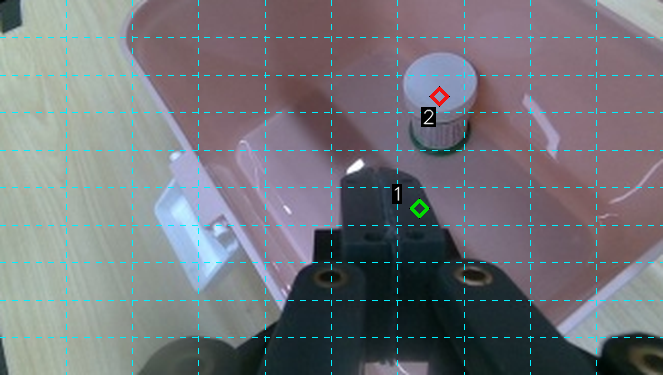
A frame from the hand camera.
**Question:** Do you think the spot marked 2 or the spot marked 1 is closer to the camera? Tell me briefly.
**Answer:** Should be the spot marked 1.

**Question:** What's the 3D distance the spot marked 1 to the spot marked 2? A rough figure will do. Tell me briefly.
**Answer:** Roughly 162 millimetres.

